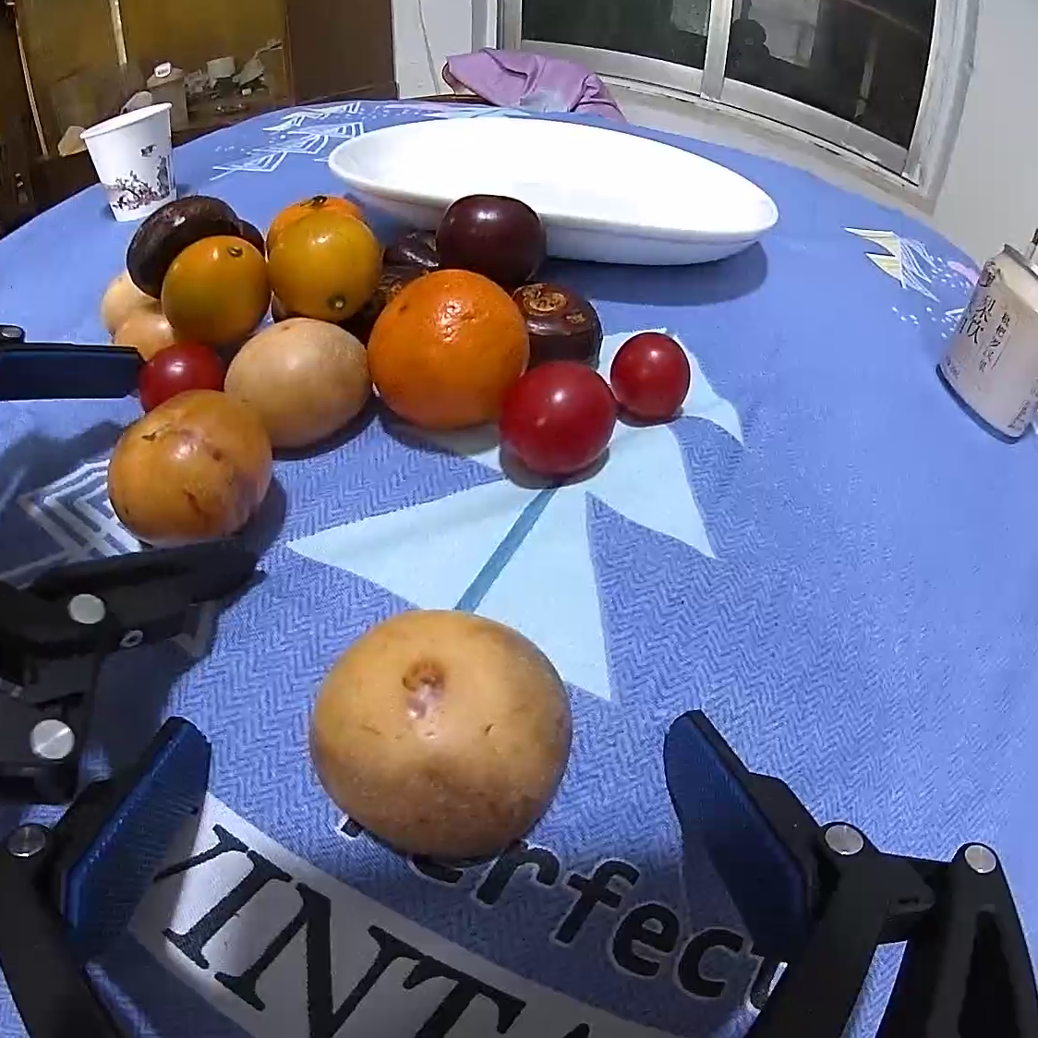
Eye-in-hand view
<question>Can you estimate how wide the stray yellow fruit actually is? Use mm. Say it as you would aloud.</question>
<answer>Forty-three millimetres.</answer>
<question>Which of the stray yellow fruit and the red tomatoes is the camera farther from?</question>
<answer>The red tomatoes.</answer>
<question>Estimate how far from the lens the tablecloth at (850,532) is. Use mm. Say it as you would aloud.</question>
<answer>One hundred forty-five millimetres.</answer>
